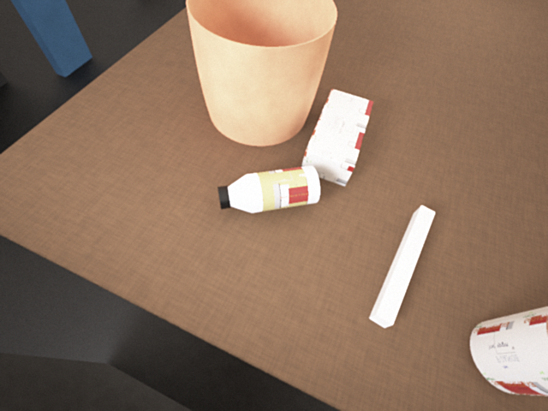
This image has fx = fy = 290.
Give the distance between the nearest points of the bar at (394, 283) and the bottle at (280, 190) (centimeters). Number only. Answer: 12.4
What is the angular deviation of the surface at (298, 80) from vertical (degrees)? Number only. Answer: 1
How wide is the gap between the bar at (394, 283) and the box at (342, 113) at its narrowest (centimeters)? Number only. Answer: 10.5
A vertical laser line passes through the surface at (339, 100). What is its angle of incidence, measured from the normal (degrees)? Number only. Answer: 0
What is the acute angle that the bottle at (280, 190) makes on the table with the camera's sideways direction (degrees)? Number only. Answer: 13
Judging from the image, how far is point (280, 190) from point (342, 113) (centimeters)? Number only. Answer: 17.8
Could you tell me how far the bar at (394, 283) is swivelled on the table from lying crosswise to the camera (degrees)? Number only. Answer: 58
